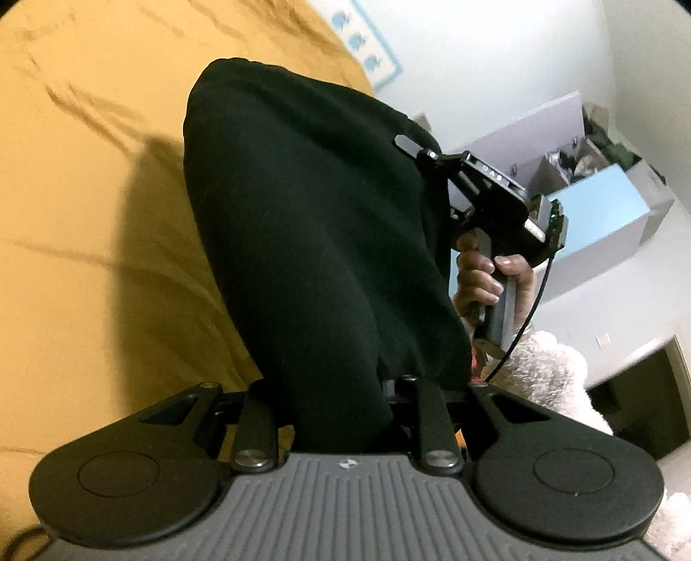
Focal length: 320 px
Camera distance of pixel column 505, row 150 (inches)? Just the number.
71.6
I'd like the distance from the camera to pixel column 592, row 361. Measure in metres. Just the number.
1.702
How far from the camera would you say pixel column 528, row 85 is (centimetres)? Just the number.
175.9
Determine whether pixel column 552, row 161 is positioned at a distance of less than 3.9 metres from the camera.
yes
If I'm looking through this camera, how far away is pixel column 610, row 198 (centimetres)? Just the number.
138.5
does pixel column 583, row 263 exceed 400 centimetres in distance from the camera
no
